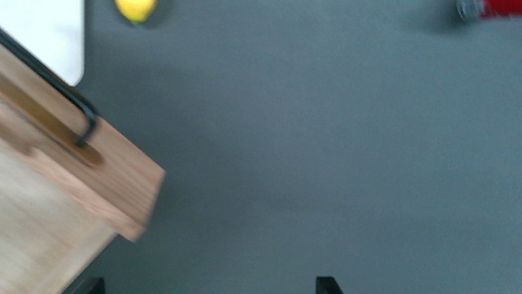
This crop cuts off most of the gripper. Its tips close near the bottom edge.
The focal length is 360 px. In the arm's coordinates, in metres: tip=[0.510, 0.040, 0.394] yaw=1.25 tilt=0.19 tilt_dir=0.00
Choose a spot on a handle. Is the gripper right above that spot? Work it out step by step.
Handle: at (38, 68)
Where the gripper would land: (207, 114)
Error right in the picture ~ -0.114 m
Error up in the picture ~ 0.087 m
Picture right, in the arm's axes = (cos(yaw), sin(yaw)) = (cos(1.25), sin(1.25)) = (0.315, 0.949)
Picture up, in the arm's axes = (-sin(yaw), cos(yaw)) = (-0.949, 0.315)
Move = error right * picture right + error up * picture up = -0.114 * (0.315, 0.949) + 0.087 * (-0.949, 0.315) = (-0.118, -0.081) m
New position = tip + move = (0.510, 0.040) + (-0.118, -0.081) = (0.392, -0.041) m
Length of the move = sqrt((-0.118)**2 + (-0.081)**2) = 0.143 m
Lined up (within 0.02 m)? 0.143 >= 0.02, so no
